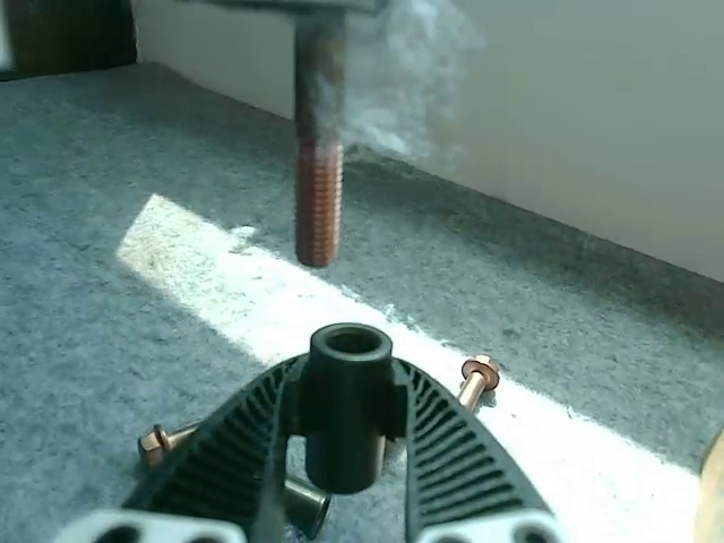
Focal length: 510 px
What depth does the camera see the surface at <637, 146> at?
About 0.384 metres
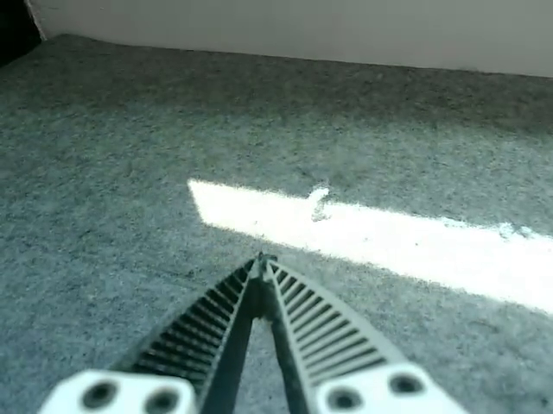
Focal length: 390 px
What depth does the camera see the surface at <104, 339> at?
About 0.218 metres
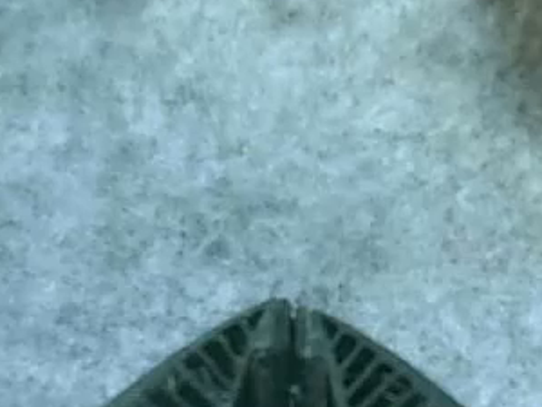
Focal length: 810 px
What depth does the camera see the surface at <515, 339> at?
About 0.133 metres
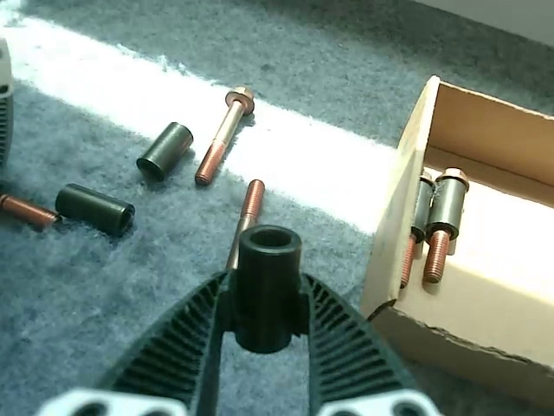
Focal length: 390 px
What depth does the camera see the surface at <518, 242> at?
About 0.233 metres
